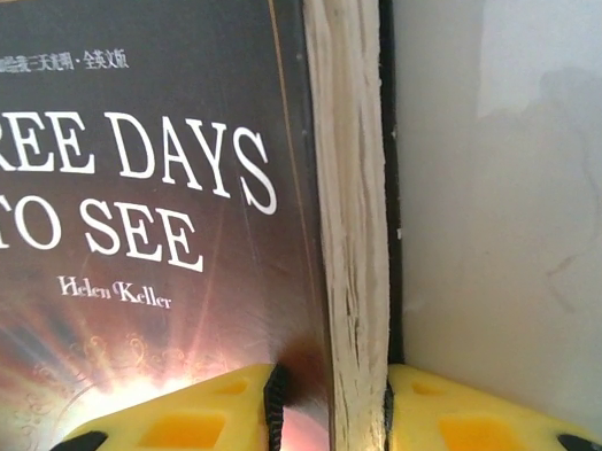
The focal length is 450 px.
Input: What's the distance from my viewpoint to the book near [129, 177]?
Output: 0.085 m.
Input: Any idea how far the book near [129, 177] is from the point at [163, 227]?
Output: Straight line: 0.011 m.
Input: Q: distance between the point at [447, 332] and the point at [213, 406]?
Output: Roughly 0.040 m in a straight line.
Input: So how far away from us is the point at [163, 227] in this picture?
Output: I'd say 0.087 m.
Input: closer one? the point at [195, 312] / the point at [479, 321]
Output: The point at [479, 321] is closer to the camera.
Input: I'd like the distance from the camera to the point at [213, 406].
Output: Roughly 0.073 m.
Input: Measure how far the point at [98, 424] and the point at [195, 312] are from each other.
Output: Just about 0.028 m.
